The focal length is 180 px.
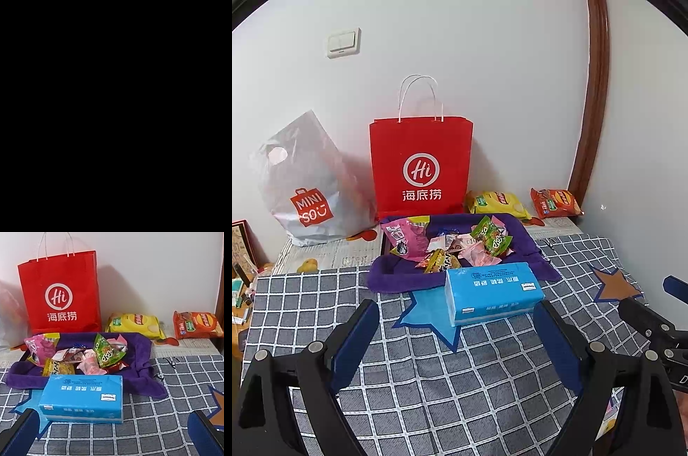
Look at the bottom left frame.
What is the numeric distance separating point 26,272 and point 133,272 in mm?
349

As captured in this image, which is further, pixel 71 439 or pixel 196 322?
pixel 196 322

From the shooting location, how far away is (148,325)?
0.594 m

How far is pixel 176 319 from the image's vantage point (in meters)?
0.625

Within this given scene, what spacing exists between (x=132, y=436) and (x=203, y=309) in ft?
1.894

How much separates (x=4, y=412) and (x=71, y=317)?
0.332 m

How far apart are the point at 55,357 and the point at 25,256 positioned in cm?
40.3

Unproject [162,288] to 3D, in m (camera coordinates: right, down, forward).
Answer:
(0.182, -0.204, 0.631)

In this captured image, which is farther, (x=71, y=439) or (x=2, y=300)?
(x=2, y=300)

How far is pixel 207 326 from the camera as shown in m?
0.586

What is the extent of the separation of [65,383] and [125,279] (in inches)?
16.92

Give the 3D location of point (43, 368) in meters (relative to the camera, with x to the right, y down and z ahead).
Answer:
(-0.187, 0.064, 0.474)

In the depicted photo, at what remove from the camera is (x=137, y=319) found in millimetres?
611

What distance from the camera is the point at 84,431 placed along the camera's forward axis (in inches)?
12.55

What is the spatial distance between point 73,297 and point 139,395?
329 mm

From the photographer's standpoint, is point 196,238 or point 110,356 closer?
point 110,356

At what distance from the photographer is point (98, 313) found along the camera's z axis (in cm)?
55.2

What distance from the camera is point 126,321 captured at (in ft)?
1.961

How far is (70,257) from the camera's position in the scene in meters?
0.449

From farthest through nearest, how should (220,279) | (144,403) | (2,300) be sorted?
(220,279), (2,300), (144,403)

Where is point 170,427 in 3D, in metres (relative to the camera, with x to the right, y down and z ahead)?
(0.112, 0.159, 0.314)

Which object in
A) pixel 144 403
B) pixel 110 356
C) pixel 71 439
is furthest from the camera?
pixel 110 356

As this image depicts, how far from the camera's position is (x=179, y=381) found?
1.379 feet
